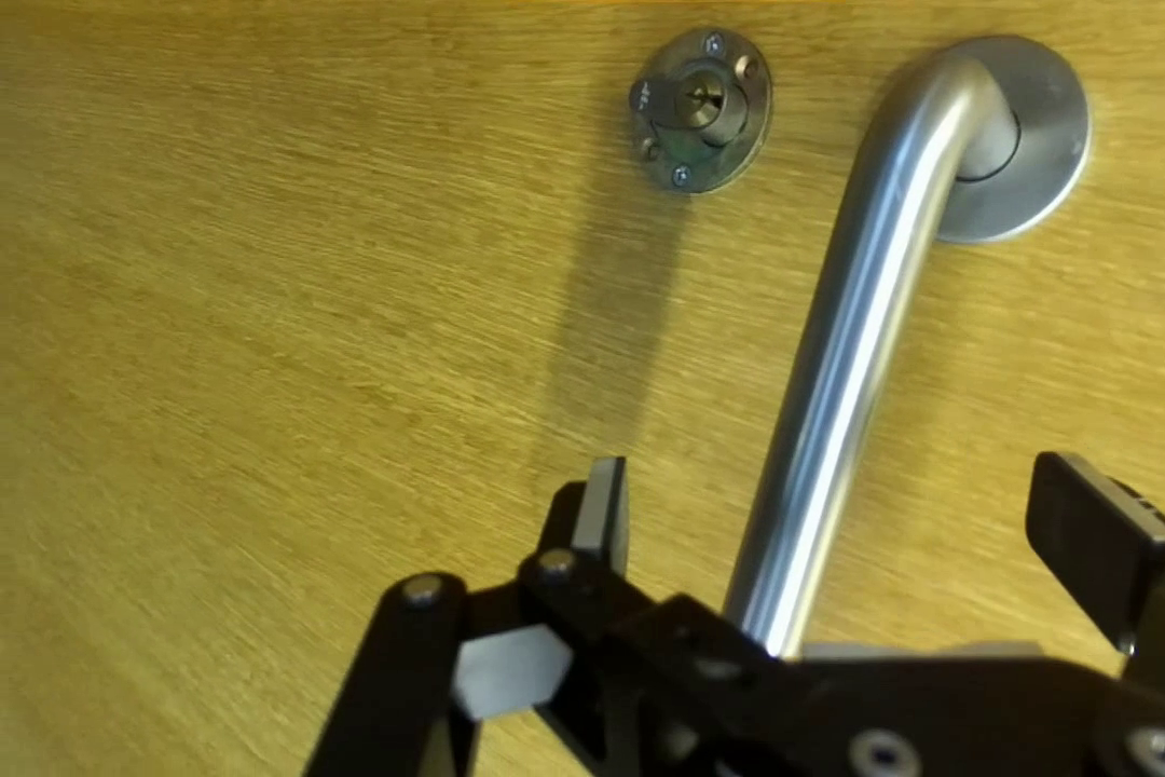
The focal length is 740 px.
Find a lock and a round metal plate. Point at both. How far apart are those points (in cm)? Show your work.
Lock: pixel (702, 87), depth ≈ 20.2 cm
Round metal plate: pixel (999, 206), depth ≈ 17.9 cm
Gap across the image ≈ 8.1 cm
Depth gap = 20.2 - 17.9 = 2.3 cm
Distance = sqrt(gap across the image^2 + depth gap^2) = sqrt(8.1^2 + 2.3^2) = 8.4 cm
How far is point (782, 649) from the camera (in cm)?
15.3
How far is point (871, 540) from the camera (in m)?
0.201
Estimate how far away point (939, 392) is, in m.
0.191
